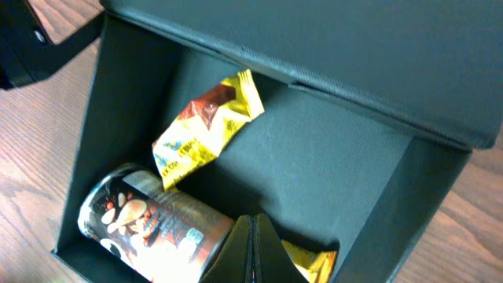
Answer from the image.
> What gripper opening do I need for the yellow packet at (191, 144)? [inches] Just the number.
1.6
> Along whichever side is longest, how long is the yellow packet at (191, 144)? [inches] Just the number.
3.9
